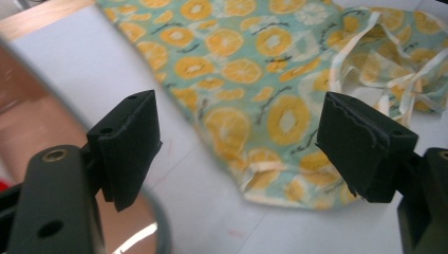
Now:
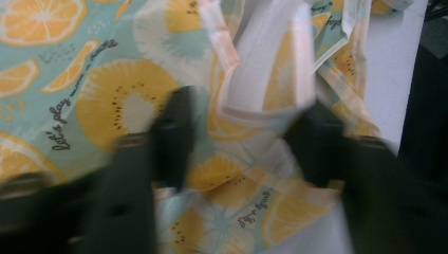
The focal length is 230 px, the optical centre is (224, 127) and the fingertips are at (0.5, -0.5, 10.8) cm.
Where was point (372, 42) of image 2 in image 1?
[417, 125]
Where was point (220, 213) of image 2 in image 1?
[313, 186]
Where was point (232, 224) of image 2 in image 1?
[320, 193]
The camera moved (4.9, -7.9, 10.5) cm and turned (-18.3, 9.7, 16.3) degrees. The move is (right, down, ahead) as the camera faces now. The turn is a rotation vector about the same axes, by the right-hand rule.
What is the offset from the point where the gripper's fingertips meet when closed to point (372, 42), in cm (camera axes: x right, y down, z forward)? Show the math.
In image 1: (417, 125)
Lens distortion: small
With the camera's turn undone = (417, 125) rotated by (18.3, -9.7, -16.3) degrees = (354, 6)
Shift in y = 6 - 42 = -36 px
Pixels from centre = 6 - 127 = -121 px
Depth = (focal length · move down - pixels from centre · move ahead) / shift = (230 · (-7.9) - (-121) · 10.5) / (-36) = (-1817 - (-1270.5)) / (-36) = -546.5 / (-36) = 15.2 cm
Right of the camera ≈ 9.9 cm
Down from the camera ≈ -5.7 cm
Offset = (right, down, depth) - fingertips = (9.9, -5.7, 15.2) - (0.5, -0.5, 10.8) = (9.4, -5.2, 4.4) cm
Between the fingers? no
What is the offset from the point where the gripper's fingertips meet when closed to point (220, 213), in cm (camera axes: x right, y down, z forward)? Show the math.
In image 1: (313, 186)
Lens distortion: small
With the camera's turn undone = (313, 186) rotated by (18.3, -9.7, -16.3) degrees = (272, 91)
Shift in y = 91 - 213 = -122 px
Pixels from centre = 91 - 127 = -36 px
Depth = (focal length · move down - pixels from centre · move ahead) / shift = (230 · (-7.9) - (-36) · 10.5) / (-122) = (-1817 - (-378)) / (-122) = -1439 / (-122) = 11.8 cm
Right of the camera = (x - centre x) · depth / focal length = (220 - 224) · 11.8 / 230 = -0.2 cm
Down from the camera = (y - centre y) · depth / focal length = (213 - 127) · 11.8 / 230 = 4.4 cm
Offset = (right, down, depth) - fingertips = (-0.2, 4.4, 11.8) - (0.5, -0.5, 10.8) = (-0.7, 4.9, 1.0) cm
Between the fingers? no
